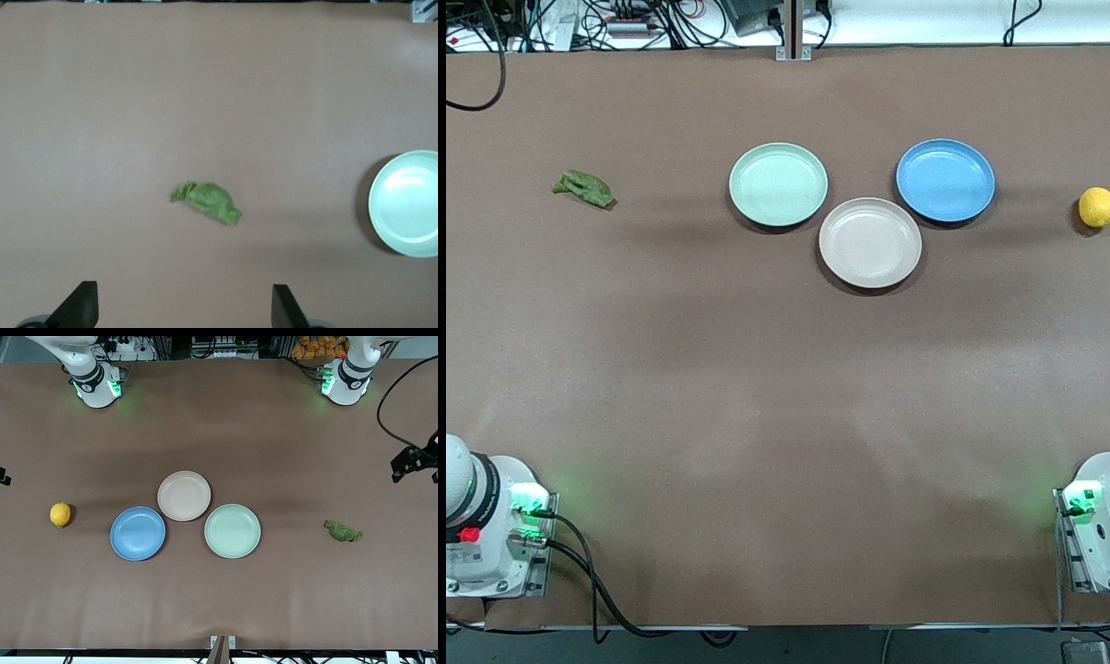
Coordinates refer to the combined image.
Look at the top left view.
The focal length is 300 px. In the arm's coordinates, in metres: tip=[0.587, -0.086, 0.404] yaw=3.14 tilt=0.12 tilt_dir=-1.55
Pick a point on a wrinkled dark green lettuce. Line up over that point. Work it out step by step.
Wrinkled dark green lettuce: pixel (208, 202)
Spot straight below the gripper: (200, 225)
Gap right in the image ≈ 0.017 m
Gap up in the image ≈ 0.046 m
Image right, in the arm's axes = (cos(yaw), sin(yaw)) = (cos(3.14), sin(3.14)) = (-1.000, 0.002)
Image up, in the arm's axes = (-sin(yaw), cos(yaw)) = (-0.002, -1.000)
Move = gap right · image right + gap up · image up = 0.017 · (-1.000, 0.002) + 0.046 · (-0.002, -1.000) = (-0.017, -0.046) m
New position = tip + move = (0.587, -0.086) + (-0.017, -0.046) = (0.570, -0.132) m
Distance to move = √((-0.017)² + (-0.046)²) = 0.049 m
Lined up before the move (within 0.02 m)? 0.049 ≥ 0.02, so no
